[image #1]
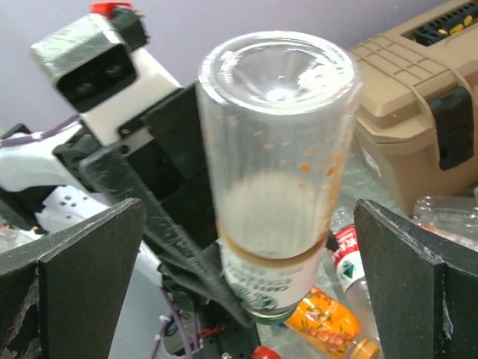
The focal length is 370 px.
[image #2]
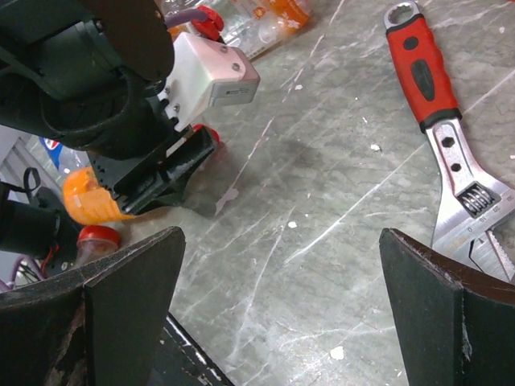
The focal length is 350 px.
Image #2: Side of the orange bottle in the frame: left.
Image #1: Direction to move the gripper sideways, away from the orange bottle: left.
